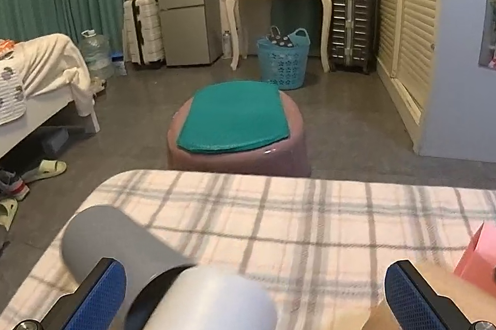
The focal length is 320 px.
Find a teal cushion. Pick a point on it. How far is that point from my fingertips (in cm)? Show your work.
Where the fingertips would meet: at (253, 255), depth ≈ 13.1 cm
Teal cushion: at (233, 115), depth ≈ 57.8 cm
Ahead = object depth − fingertip depth = 57.8 − 13.1 = 44.7 cm
Right of the fingertips ≈ -3.8 cm
Down from the fingertips ≈ -13.9 cm
Distance = √(ahead² + right² + down²) = √(44.7² + (-3.8)² + (-13.9)²) = 47.0 cm
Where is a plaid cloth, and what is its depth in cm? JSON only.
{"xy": [318, 243], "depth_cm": 26.1}
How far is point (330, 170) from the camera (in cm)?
122.9
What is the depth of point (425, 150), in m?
1.253
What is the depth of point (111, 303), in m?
0.093
